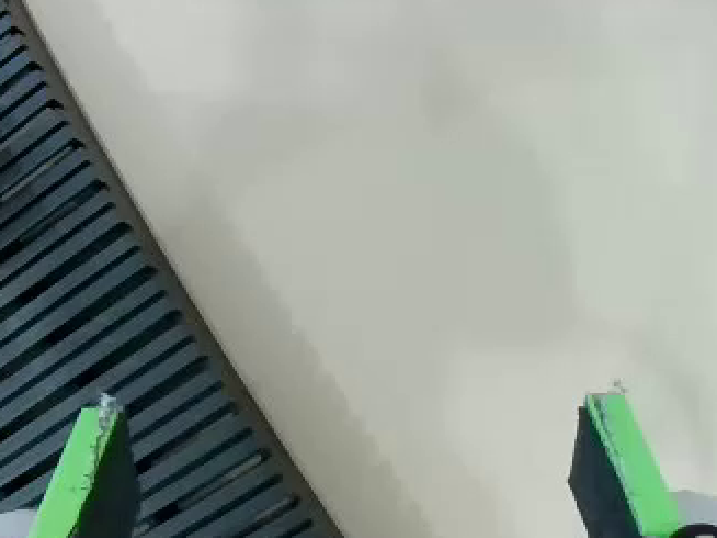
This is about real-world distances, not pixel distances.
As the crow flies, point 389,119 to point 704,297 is 12 centimetres.
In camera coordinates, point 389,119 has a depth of 25 centimetres.
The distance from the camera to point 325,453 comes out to 25 centimetres.
